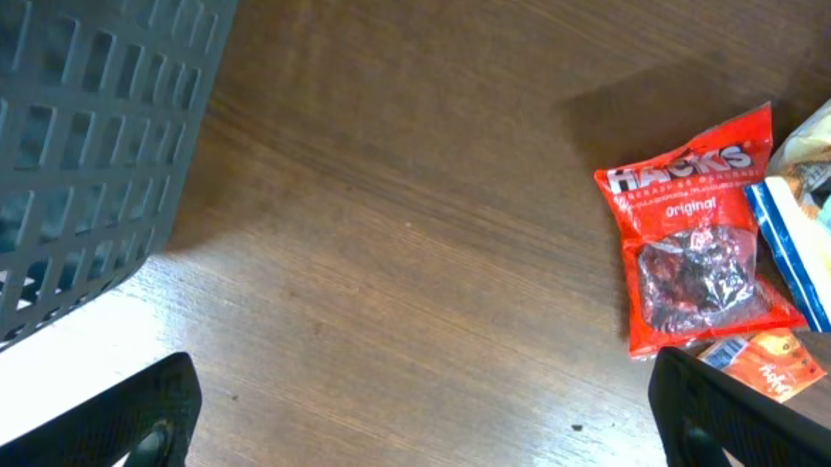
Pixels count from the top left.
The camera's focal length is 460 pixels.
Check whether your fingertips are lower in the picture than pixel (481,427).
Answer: No
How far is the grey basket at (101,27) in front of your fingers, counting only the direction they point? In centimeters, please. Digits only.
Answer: 14.0
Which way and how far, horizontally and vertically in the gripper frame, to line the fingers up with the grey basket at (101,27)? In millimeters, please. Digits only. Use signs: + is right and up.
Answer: -141, 57
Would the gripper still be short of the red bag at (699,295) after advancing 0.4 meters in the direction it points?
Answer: No
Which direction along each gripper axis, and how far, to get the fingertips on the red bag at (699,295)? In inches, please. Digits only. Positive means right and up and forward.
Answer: 7.2, -4.5, 7.1
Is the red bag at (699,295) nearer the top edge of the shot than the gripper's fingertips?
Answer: Yes
